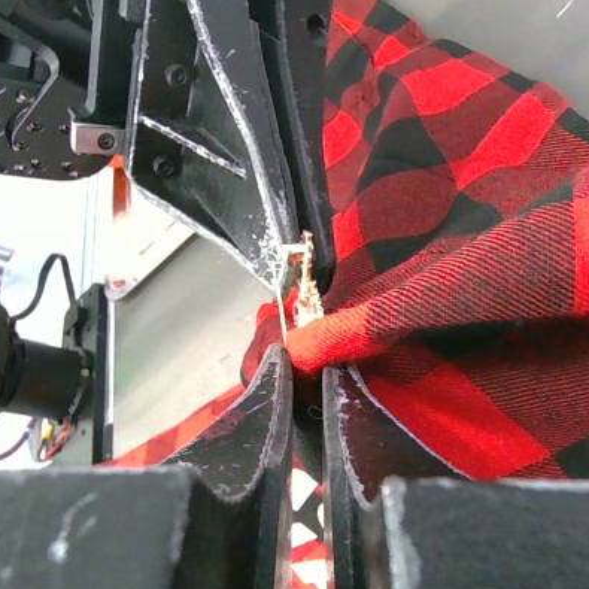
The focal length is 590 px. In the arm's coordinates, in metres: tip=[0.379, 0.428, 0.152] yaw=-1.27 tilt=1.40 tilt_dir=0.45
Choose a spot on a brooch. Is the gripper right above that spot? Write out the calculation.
Brooch: pixel (304, 284)
Spot straight below the gripper: (427, 400)
Gap right in the picture ≈ 0.005 m (measured parallel to the ground, though from here the point appears left of the landing spot)
Gap up in the picture ≈ 0.015 m
Picture right, in the arm's axes = (cos(yaw), sin(yaw)) = (cos(-1.27), sin(-1.27)) = (0.296, -0.955)
Picture up, in the arm's axes = (-sin(yaw), cos(yaw)) = (0.955, 0.296)
Move = gap right × picture right + gap up × picture up = 0.005 × (0.296, -0.955) + 0.015 × (0.955, 0.296) = (0.016, 0.000) m
Goal = tip + move = (0.379, 0.428) + (0.016, 0.000) = (0.395, 0.428) m
Length of the move = √(0.016² + 0.000²) = 0.016 m
Lined up (within 0.02 m)? 0.016 < 0.02, so yes
